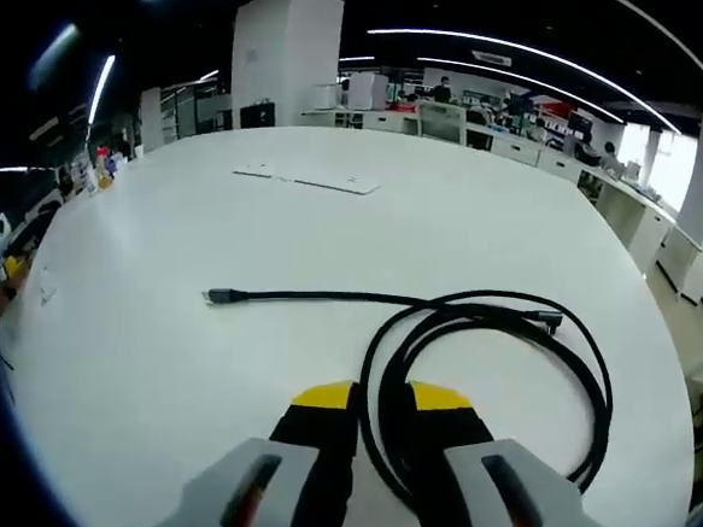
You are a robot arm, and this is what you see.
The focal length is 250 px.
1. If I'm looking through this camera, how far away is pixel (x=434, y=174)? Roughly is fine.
42 cm
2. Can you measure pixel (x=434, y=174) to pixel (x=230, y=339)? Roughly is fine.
41 cm
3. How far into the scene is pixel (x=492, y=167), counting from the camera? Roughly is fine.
53 cm
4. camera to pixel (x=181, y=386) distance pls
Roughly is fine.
12 cm
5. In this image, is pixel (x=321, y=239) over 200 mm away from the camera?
yes
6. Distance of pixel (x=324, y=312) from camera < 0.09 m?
no
